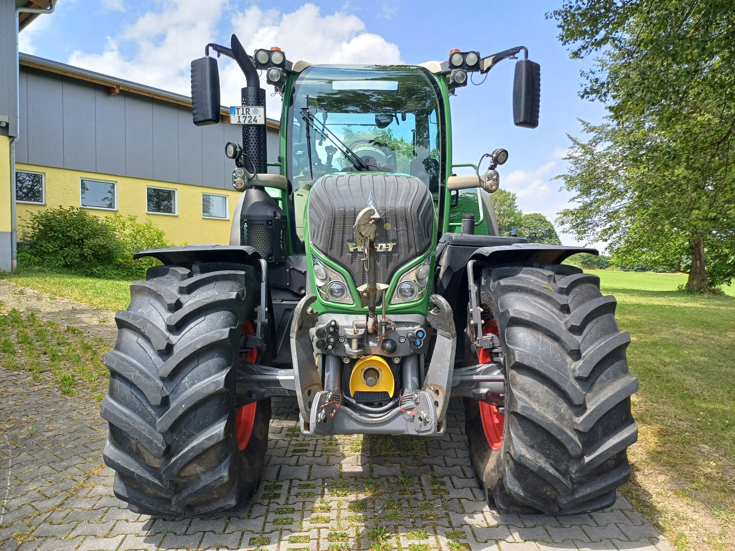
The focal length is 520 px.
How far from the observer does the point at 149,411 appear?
231cm

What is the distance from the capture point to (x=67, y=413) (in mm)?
4465

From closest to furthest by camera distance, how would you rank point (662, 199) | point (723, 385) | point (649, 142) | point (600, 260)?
point (723, 385)
point (662, 199)
point (649, 142)
point (600, 260)

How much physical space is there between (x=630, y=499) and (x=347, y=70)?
3.44m

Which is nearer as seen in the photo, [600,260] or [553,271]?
[553,271]

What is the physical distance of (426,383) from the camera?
263 cm

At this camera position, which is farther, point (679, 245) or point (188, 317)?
point (679, 245)

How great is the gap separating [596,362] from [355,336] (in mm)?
1103

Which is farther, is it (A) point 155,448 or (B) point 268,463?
(B) point 268,463

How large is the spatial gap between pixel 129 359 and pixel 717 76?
22.9ft

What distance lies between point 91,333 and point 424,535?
20.8 feet

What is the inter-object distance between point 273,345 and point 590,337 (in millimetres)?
1858

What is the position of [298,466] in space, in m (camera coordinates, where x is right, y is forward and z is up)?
(-0.44, 3.38, -1.23)

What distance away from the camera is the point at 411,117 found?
12.9ft

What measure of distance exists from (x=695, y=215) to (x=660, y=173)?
0.85 m

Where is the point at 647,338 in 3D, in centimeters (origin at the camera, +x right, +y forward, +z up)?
(468, 875, -105)

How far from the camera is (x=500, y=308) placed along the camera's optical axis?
102 inches

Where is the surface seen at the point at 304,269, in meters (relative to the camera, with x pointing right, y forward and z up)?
(-0.43, 3.62, 0.04)

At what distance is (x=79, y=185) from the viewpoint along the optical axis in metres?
15.8

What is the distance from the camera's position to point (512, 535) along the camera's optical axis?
2586mm

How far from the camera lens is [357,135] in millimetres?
3895

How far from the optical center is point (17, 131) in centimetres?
1299

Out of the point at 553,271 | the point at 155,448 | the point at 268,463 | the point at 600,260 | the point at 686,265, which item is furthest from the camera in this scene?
the point at 600,260
